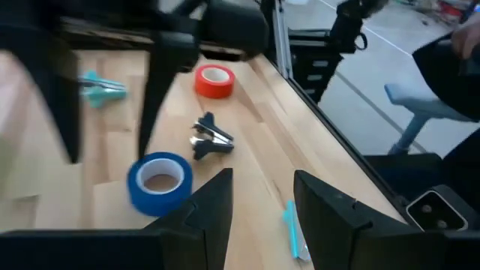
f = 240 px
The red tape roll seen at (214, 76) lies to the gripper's left.
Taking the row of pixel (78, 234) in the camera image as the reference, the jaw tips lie above it.
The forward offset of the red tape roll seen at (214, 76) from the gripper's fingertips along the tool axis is 30.5cm.
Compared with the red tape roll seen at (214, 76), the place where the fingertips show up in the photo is lower.
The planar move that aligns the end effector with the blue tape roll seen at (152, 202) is 8.9cm left and 7.1cm down.
